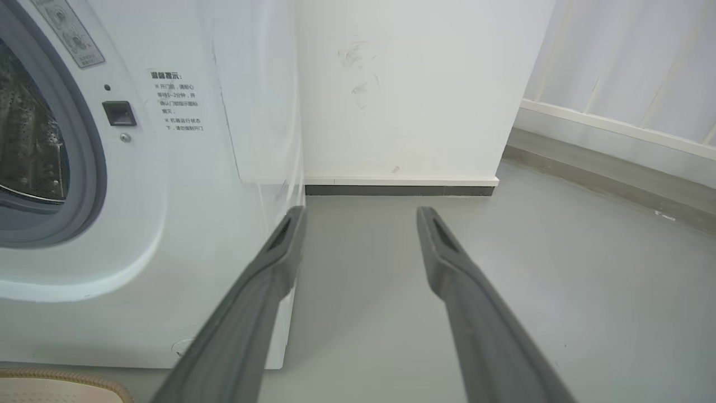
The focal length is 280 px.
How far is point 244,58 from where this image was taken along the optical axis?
0.899 ft

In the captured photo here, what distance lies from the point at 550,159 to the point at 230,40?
54.14 inches

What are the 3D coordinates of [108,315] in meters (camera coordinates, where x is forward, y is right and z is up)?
(0.379, -0.353, -0.167)

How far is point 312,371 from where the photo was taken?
0.517 meters

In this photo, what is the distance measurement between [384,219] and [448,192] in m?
0.286

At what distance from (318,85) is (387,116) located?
227mm

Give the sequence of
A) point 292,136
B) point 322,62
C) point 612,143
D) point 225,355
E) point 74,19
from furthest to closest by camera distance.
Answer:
point 612,143, point 322,62, point 292,136, point 74,19, point 225,355

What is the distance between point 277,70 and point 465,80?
0.602m

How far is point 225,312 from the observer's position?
69 millimetres

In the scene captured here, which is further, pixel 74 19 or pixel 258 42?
pixel 258 42

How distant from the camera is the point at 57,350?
0.434m

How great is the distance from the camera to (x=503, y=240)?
2.767 feet

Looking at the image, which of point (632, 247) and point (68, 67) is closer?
point (68, 67)

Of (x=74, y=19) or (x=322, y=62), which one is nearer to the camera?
(x=74, y=19)

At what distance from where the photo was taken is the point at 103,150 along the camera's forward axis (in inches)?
10.39

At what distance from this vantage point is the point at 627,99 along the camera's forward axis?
1.128 meters

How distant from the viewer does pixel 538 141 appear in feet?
4.548

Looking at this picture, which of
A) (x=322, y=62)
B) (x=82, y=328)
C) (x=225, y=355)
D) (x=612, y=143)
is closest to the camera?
(x=225, y=355)

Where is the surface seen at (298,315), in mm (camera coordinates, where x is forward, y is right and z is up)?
(613, -129, -261)

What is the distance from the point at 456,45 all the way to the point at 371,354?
2.635ft

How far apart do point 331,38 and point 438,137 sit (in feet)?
1.443

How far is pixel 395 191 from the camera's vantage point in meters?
1.009

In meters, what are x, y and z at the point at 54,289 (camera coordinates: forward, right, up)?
(0.362, -0.419, -0.126)
